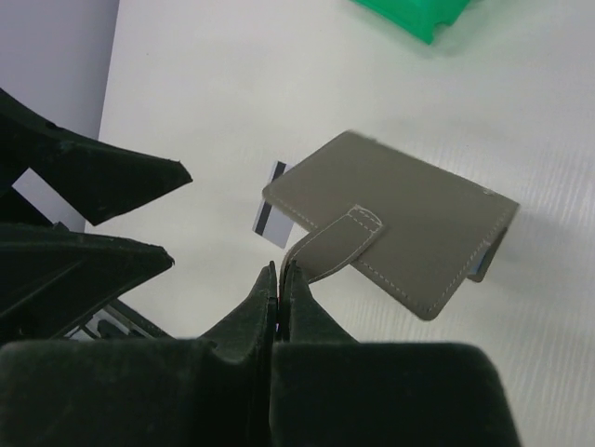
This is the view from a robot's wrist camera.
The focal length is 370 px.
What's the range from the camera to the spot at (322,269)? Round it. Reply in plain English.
From where the picture was taken, the spot at (322,269) is about 15 centimetres away.
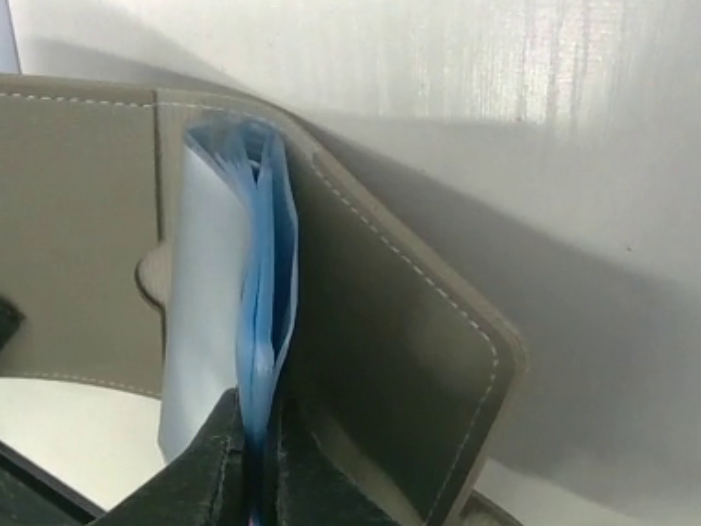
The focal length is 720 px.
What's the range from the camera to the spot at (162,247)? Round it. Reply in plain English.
From where the picture was taken, the spot at (162,247) is about 17 centimetres away.
